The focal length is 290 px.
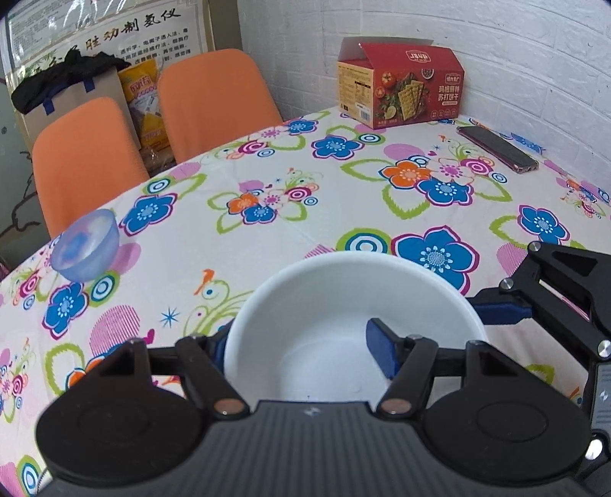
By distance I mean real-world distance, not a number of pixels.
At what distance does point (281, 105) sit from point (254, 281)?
1048mm

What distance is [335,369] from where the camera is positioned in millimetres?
141

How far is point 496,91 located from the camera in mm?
407

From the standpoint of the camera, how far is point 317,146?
404 mm

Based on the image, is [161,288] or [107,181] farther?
[107,181]

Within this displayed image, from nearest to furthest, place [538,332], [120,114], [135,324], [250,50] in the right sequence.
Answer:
[538,332] → [135,324] → [120,114] → [250,50]

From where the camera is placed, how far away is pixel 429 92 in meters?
0.42

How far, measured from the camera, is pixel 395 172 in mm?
343

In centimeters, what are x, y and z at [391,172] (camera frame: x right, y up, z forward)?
(9.8, 10.5, 34.5)

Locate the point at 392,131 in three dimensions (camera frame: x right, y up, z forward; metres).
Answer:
(0.131, 0.207, 0.438)

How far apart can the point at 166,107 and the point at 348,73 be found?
1.825 feet

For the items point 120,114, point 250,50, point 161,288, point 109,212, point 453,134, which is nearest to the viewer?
point 161,288

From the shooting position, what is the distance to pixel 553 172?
34.8cm

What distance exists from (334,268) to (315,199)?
0.644 feet

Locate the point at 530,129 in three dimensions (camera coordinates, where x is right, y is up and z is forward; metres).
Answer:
(0.415, 0.240, 0.391)

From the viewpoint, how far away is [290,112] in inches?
40.72

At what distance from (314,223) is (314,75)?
0.76m

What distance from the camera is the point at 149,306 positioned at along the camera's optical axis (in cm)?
22.3

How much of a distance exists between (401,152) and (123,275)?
1.286 ft

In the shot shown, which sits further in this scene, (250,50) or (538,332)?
(250,50)

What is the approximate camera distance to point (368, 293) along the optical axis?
13.5cm

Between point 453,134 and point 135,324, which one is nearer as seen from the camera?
point 135,324

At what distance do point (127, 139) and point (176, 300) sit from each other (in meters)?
0.65
